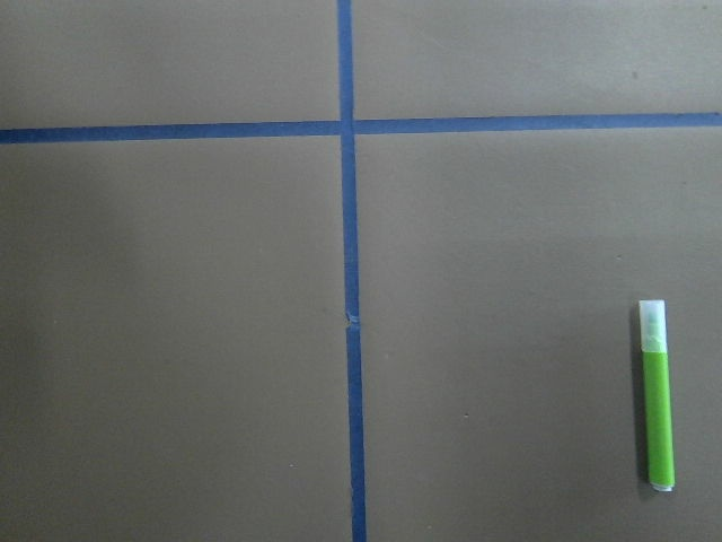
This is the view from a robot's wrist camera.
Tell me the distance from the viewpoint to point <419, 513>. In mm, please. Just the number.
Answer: 367
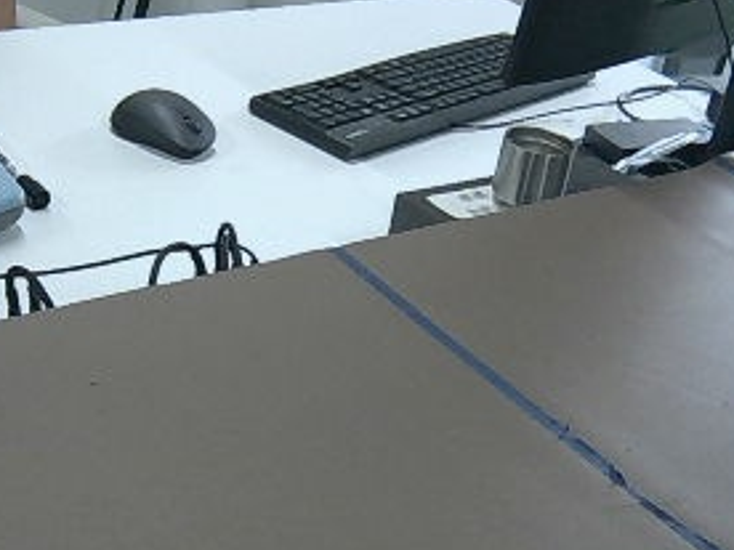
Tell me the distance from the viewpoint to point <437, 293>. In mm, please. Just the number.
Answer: 800
